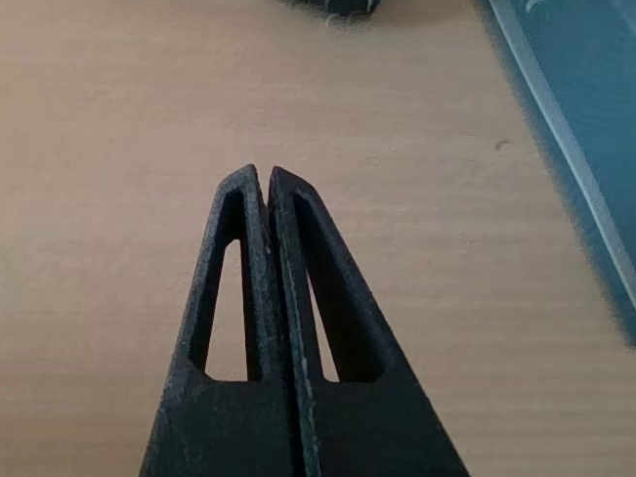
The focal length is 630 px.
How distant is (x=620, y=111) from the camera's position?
21.5 centimetres

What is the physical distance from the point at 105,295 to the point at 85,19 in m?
0.10

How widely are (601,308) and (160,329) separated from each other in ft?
0.49

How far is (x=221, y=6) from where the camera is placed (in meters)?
0.23

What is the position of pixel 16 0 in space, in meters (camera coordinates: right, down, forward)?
(-0.111, -0.088, 0.215)

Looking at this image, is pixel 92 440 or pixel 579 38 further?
pixel 579 38

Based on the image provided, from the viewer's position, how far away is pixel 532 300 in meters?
0.23

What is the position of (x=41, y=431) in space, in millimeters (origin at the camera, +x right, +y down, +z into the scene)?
(-80, 57, 176)

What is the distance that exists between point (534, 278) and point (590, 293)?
0.02 m

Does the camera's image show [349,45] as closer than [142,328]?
No

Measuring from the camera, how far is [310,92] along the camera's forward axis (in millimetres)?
233

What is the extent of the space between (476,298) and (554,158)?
0.201 feet

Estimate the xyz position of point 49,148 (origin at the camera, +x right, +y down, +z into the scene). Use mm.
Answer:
(-91, -30, 202)

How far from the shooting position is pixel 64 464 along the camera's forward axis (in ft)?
0.58

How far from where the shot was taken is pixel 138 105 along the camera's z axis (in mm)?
214

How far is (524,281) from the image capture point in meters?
0.23

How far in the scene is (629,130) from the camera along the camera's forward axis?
214 mm

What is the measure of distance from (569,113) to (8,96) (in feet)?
0.64

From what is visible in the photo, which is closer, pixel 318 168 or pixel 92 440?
pixel 92 440

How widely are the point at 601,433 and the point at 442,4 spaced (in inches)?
6.49

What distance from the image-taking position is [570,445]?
219 millimetres
